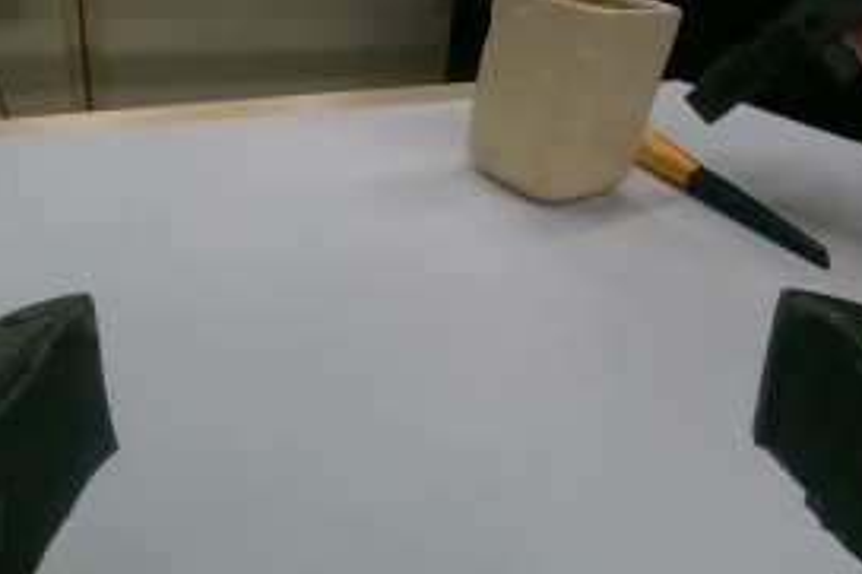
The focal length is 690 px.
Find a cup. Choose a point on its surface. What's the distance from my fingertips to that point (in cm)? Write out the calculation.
Where the fingertips would meet: pixel (420, 319), depth: about 11.4 cm
Cup: pixel (568, 90), depth: about 35.7 cm
Ahead = object depth - fingertip depth = 35.7 - 11.4 = 24.3 cm
Right of the fingertips: about 9.8 cm
Down from the fingertips: about -10.3 cm
Distance = sqrt(ahead^2 + right^2 + down^2) = sqrt(24.3^2 + 9.8^2 + (-10.3)^2) = 28.2 cm
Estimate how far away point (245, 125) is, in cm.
44.6
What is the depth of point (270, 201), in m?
0.361
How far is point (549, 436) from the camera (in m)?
0.234
